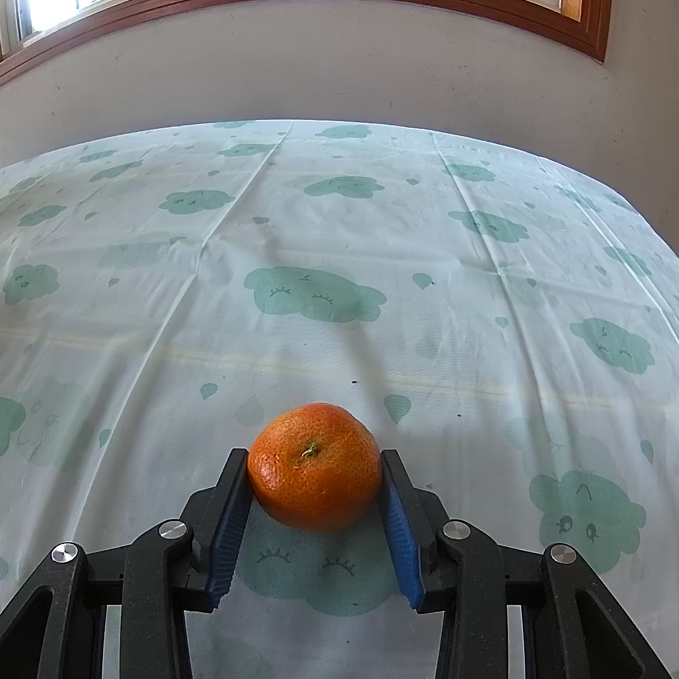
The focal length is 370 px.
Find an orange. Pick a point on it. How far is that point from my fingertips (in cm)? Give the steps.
Where the fingertips would meet: pixel (315, 466), depth ~ 12.9 cm
Orange: pixel (315, 459), depth ~ 9.8 cm
Ahead = object depth - fingertip depth = 9.8 - 12.9 = -3.1 cm
Right of the fingertips ~ 0.0 cm
Down from the fingertips ~ -1.0 cm
Straight-line distance = sqrt(ahead**2 + right**2 + down**2) = sqrt((-3.1)**2 + 0.0**2 + (-1.0)**2) = 3.3 cm
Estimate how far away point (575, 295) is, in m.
0.197
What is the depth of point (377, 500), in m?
0.112
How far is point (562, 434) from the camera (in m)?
0.134
